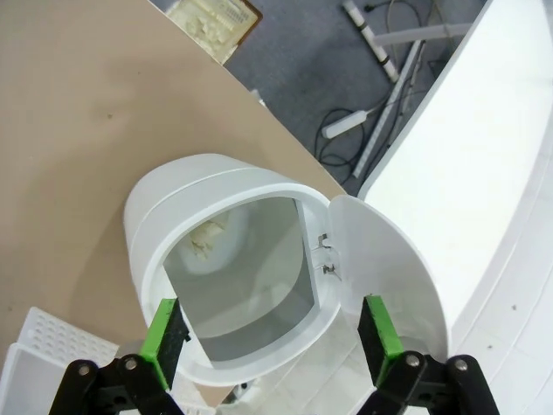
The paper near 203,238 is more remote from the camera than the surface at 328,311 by 0.072 m.
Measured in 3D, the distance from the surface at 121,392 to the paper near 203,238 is 0.216 m.
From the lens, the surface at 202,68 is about 0.257 m away.
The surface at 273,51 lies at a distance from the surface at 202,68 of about 1.077 m.
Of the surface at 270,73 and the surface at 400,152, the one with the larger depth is the surface at 270,73.
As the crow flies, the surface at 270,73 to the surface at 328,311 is 1.181 m.
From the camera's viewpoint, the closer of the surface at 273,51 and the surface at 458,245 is the surface at 458,245.
